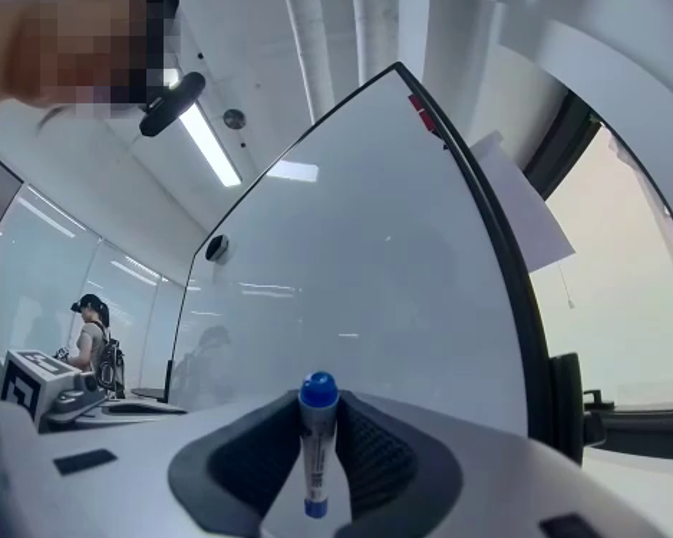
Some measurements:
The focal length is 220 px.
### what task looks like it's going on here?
it looks like the gripper is being used to write on or move a marker near a whiteboard.

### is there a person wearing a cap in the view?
yes, there's a person in a dark cap off to the left.

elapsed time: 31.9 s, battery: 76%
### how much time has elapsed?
31.9 seconds have elapsed.

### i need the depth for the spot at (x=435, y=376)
Somewhere near 6.6 inches.

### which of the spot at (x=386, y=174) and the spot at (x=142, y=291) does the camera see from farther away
The spot at (x=142, y=291) is more distant.

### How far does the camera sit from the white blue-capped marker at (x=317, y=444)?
Roughly 3.6 inches.

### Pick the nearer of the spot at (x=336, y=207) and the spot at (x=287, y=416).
The spot at (x=287, y=416), it seems.

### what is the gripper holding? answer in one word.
marker

